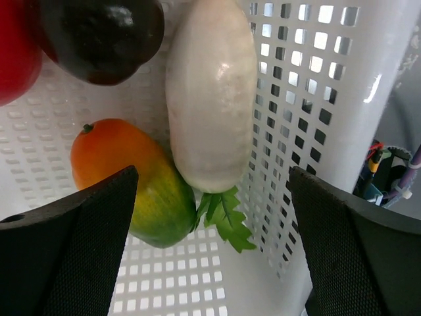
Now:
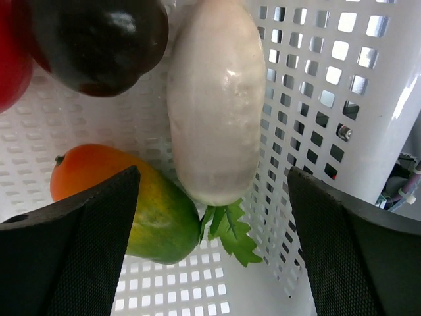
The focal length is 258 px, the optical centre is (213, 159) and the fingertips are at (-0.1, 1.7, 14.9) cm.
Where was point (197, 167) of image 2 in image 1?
[193, 154]
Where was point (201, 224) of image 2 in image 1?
[198, 212]
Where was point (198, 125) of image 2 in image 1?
[193, 113]
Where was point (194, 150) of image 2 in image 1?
[190, 137]
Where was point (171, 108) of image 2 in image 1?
[169, 98]
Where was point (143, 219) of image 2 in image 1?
[144, 203]
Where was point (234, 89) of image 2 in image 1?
[226, 78]
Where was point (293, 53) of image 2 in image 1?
[280, 46]
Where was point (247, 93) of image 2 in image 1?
[239, 82]
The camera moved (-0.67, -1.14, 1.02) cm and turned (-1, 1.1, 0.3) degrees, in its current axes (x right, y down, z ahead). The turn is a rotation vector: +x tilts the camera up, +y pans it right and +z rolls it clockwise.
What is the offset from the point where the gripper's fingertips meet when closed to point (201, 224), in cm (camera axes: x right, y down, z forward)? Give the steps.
In image 1: (198, 212)
Lens distortion: small
With the camera's turn undone = (198, 212) rotated by (1, -1.1, -0.3) degrees = (193, 207)
Disparity in y = 207 - 224 = -17 px
Pixels from centre = 207 - 159 = 48 px
Depth = (focal length · move down - pixels from centre · move ahead) / disparity = (258 · (-1.14) - 48 · 1.02) / (-17) = (-294.12 - 48.96) / (-17) = -343.08 / (-17) = 20.2 cm
Right of the camera = (x - centre x) · depth / focal length = (201 - 213) · 20.2 / 258 = -0.9 cm
Down from the camera = (y - centre y) · depth / focal length = (224 - 159) · 20.2 / 258 = 5.1 cm
From the fingertips = (right, down, depth) - fingertips = (-0.9, 5.1, 20.2) - (-0.1, 1.7, 14.9) = (-0.8, 3.4, 5.3) cm
Between the fingers? no
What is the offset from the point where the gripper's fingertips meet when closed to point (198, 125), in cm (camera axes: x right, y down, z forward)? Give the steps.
In image 1: (193, 113)
Lens distortion: small
With the camera's turn undone = (193, 113) rotated by (1, -1.1, -0.3) degrees = (188, 108)
Disparity in y = 108 - 125 = -17 px
Pixels from centre = 108 - 159 = -51 px
Depth = (focal length · move down - pixels from centre · move ahead) / disparity = (258 · (-1.14) - (-51) · 1.02) / (-17) = (-294.12 - (-52.02)) / (-17) = -242.1 / (-17) = 14.2 cm
Right of the camera = (x - centre x) · depth / focal length = (198 - 213) · 14.2 / 258 = -0.8 cm
Down from the camera = (y - centre y) · depth / focal length = (125 - 159) · 14.2 / 258 = -1.9 cm
From the fingertips = (right, down, depth) - fingertips = (-0.8, -1.9, 14.2) - (-0.1, 1.7, 14.9) = (-0.7, -3.6, -0.7) cm
Between the fingers? no
